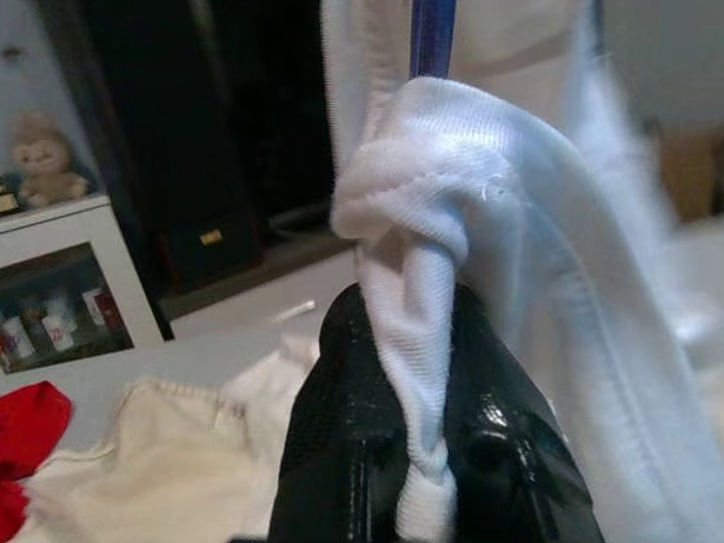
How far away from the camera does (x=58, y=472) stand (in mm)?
399

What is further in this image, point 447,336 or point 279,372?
point 279,372

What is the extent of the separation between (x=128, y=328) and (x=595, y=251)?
1194 millimetres

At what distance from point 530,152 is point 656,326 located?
0.05 m

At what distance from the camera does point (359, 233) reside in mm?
72

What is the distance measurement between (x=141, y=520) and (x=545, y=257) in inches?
12.55

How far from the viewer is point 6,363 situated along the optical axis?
3.369 feet

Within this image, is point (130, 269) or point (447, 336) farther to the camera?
point (130, 269)

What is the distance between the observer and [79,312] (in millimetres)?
1142

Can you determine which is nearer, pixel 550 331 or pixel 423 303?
pixel 423 303

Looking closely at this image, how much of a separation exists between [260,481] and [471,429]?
0.31 m

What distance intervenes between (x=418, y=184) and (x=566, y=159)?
0.105ft

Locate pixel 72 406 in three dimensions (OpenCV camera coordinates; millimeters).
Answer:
(-346, 162, 574)

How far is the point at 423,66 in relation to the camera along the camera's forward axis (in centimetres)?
8.0

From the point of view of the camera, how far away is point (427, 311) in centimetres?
6.2

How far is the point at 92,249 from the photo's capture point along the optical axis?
3.433ft

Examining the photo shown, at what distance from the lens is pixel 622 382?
3.61 inches

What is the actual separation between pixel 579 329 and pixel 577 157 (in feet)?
0.11

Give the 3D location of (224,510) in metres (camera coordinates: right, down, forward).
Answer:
(-0.088, 0.152, 0.306)

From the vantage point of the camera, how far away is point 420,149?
0.211ft

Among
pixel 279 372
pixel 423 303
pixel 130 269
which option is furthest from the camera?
pixel 130 269

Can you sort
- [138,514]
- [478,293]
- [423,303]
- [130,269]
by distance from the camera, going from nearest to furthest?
[423,303], [478,293], [138,514], [130,269]

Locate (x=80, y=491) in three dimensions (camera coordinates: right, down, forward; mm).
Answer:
(-198, 155, 339)
